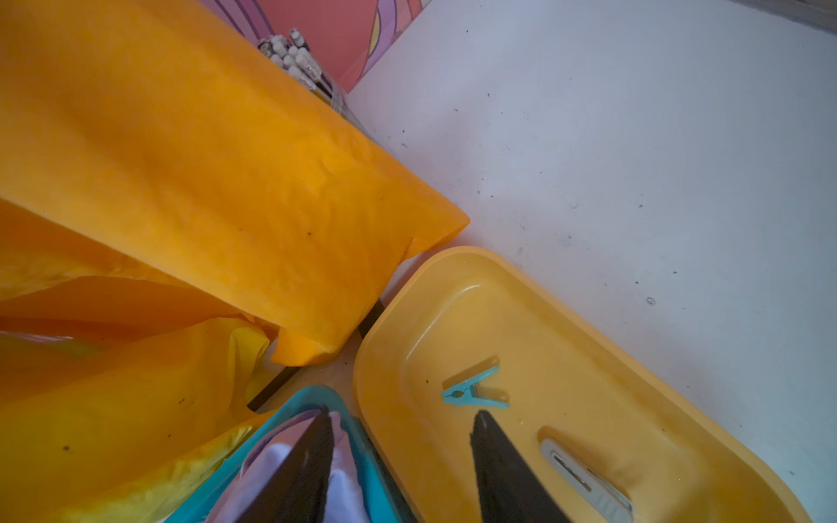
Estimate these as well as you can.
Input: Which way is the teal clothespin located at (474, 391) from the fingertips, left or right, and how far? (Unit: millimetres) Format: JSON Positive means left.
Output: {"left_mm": -60}
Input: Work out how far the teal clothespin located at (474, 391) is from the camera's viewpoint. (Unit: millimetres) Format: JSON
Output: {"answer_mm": 260}
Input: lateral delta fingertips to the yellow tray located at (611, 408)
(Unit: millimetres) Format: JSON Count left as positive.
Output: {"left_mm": -149}
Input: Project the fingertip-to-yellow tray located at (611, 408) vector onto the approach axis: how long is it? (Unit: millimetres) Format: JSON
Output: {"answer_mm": 84}
